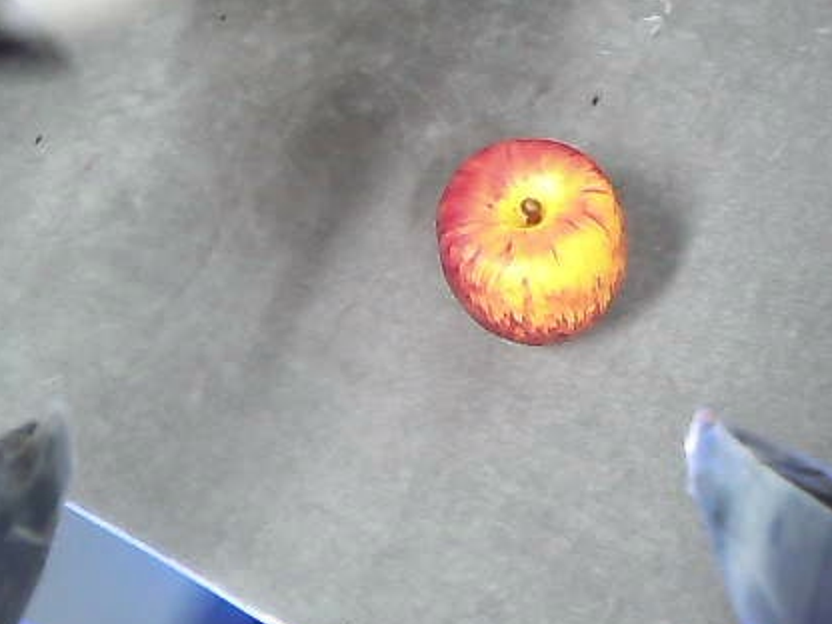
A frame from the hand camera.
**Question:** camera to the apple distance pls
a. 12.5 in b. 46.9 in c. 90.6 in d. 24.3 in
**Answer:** a

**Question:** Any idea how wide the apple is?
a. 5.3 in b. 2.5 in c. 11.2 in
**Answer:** b

